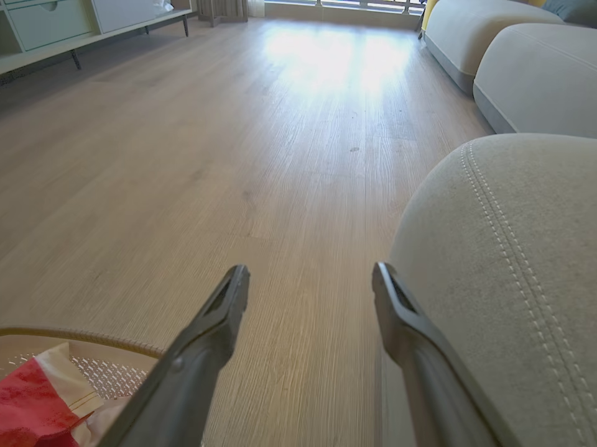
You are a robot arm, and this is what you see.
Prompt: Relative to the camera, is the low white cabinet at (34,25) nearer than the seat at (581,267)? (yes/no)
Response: no

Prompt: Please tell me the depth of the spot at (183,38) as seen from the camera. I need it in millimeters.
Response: 2060 mm

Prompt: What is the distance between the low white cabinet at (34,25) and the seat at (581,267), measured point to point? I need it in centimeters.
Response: 162.1 cm

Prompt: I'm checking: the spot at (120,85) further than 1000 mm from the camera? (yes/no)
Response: yes

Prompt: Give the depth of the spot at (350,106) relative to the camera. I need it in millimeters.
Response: 1238 mm

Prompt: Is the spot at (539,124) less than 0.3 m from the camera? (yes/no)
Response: no

